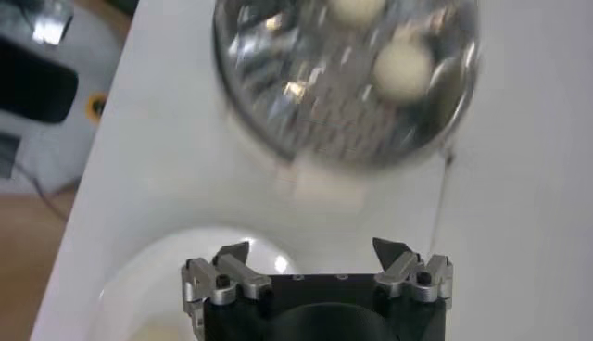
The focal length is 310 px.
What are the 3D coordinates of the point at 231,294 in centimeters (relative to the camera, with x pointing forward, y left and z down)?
(14.7, 3.3, 5.7)

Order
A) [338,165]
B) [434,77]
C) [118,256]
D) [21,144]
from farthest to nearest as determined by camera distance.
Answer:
[21,144] > [118,256] > [434,77] > [338,165]

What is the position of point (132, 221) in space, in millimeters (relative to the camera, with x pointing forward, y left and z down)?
(430, 235, 63)

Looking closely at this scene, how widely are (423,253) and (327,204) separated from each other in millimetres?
218

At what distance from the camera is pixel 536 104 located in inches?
26.36

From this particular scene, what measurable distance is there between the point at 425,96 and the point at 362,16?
0.124 metres

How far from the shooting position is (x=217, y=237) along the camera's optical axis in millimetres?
444

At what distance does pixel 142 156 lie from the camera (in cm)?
43.6

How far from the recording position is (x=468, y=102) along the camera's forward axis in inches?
13.87

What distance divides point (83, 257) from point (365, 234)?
1.411ft

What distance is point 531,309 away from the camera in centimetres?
64.8

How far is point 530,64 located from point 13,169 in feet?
4.294

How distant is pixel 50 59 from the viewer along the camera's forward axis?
0.823 m

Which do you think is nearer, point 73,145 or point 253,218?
point 253,218

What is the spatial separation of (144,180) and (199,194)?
0.079 meters

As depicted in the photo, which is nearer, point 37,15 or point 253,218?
point 253,218

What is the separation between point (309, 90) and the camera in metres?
0.357

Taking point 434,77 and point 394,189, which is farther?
point 394,189

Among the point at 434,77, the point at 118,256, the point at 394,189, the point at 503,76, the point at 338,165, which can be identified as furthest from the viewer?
the point at 503,76

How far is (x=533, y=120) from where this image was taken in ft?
2.204

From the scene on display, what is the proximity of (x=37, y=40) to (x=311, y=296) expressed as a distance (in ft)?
3.601

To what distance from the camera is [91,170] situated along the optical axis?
0.416 meters

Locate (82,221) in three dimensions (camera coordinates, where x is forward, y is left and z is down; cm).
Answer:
(41.0, 29.4, 6.2)
